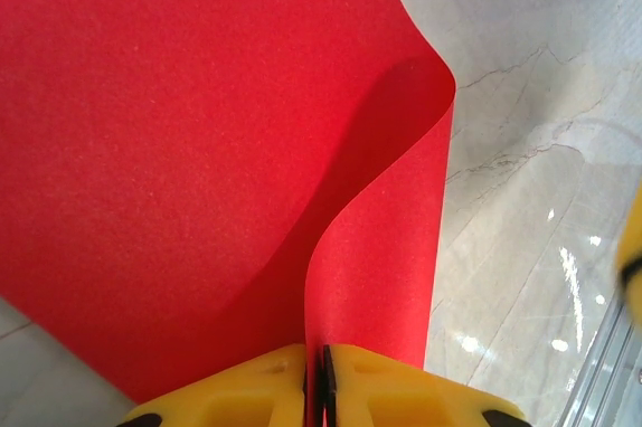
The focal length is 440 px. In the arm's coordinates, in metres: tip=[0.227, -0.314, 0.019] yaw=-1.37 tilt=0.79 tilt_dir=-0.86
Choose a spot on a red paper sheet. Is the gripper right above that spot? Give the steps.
Red paper sheet: at (208, 114)
Where the gripper would land: (308, 360)
Gap right in the picture ≈ -0.023 m
Gap up in the picture ≈ 0.052 m
Picture right, in the arm's axes = (cos(yaw), sin(yaw)) = (cos(-1.37), sin(-1.37)) = (0.199, -0.980)
Picture up, in the arm's axes = (-sin(yaw), cos(yaw)) = (0.980, 0.199)
Move = gap right × picture right + gap up × picture up = -0.023 × (0.199, -0.980) + 0.052 × (0.980, 0.199) = (0.046, 0.033) m
New position = tip + move = (0.227, -0.314) + (0.046, 0.033) = (0.273, -0.281) m
Distance to move = √(0.046² + 0.033²) = 0.057 m
Lined up (within 0.02 m)? 0.057 ≥ 0.02, so no
